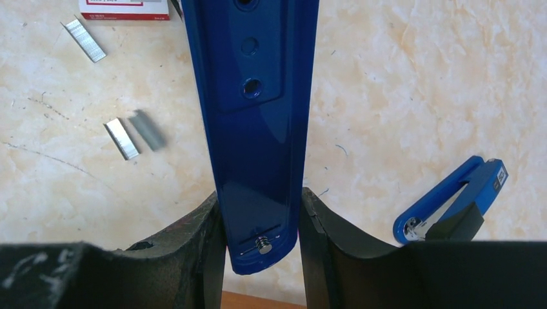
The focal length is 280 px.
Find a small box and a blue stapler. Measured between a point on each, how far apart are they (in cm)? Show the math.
Small box: pixel (133, 13), depth ≈ 23.4 cm
Blue stapler: pixel (477, 178), depth ≈ 31.5 cm
Offset across the image ≈ 38.1 cm
Depth offset = 31.5 - 23.4 = 8.1 cm
Distance = √(offset across the image² + depth offset²) = √(38.1² + 8.1²) = 39.0 cm
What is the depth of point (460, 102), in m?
0.345
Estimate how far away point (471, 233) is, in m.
0.275
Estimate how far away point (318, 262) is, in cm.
8.1
